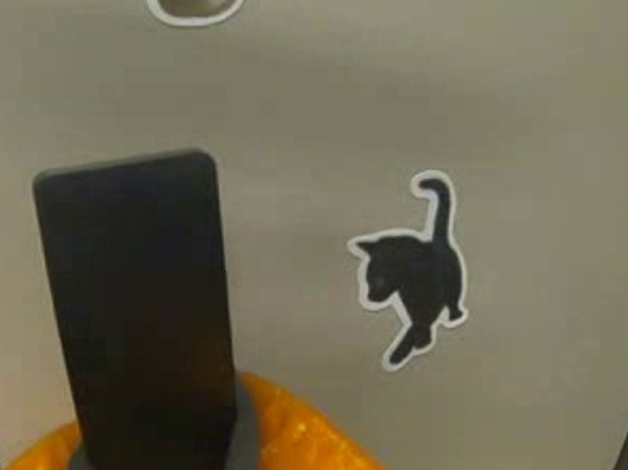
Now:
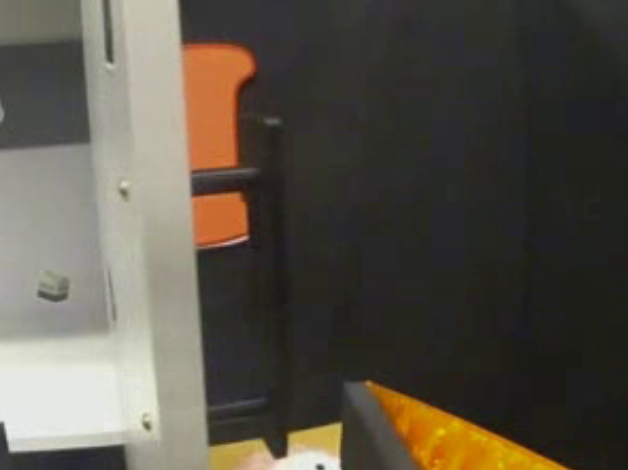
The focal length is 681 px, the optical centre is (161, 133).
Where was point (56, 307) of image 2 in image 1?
hidden
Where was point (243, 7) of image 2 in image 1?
out of view
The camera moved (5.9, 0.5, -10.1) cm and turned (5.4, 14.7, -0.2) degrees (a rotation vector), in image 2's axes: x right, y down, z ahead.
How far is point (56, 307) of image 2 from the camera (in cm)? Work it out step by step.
Same point in image 1: hidden, so can't triangulate
Depth ≈ 72.2 cm
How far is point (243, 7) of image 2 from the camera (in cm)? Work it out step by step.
Same point in image 1: out of view, so can't triangulate
Depth ≈ 73.4 cm
